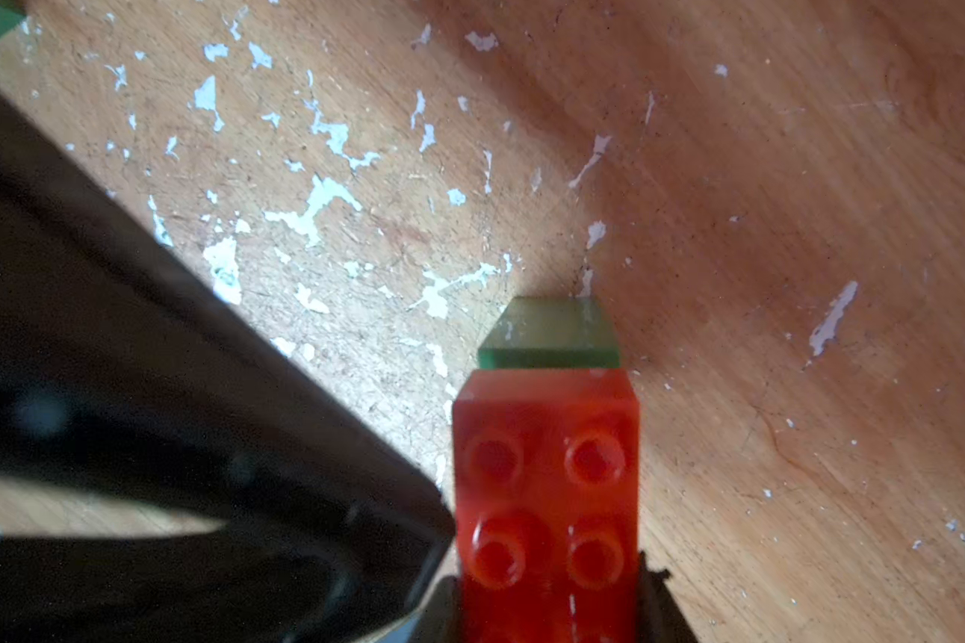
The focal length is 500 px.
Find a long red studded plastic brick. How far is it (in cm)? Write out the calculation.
Location: (543, 427)
Opposite edges: (462, 567), (637, 567)
Span in the image = 637 - 462 = 175 px
True span ≈ 2.9 cm
Depth = focal length · true span / span in the image = 500 · 2.9 / 175 = 8.3 cm
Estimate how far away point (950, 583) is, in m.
0.193
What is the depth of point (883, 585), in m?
0.195
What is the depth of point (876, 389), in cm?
18.4
